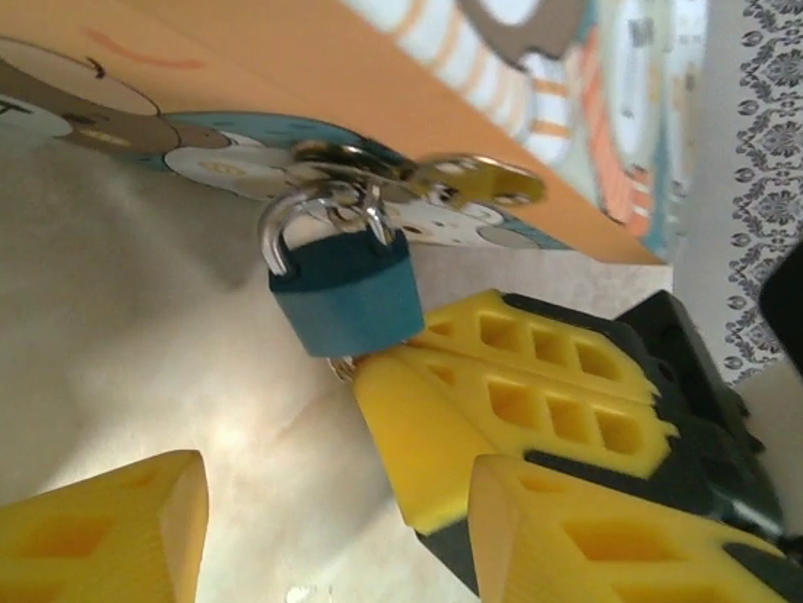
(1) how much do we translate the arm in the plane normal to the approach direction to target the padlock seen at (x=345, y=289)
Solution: 0.001 m to the right and 0.026 m up, roughly.
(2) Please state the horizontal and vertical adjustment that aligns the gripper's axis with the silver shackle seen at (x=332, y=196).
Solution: Move the gripper 0.001 m to the left and 0.042 m up.
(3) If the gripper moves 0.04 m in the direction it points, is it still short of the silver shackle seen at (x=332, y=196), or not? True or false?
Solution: false
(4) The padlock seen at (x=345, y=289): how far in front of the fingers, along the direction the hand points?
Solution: Roughly 0.018 m ahead of the tips.
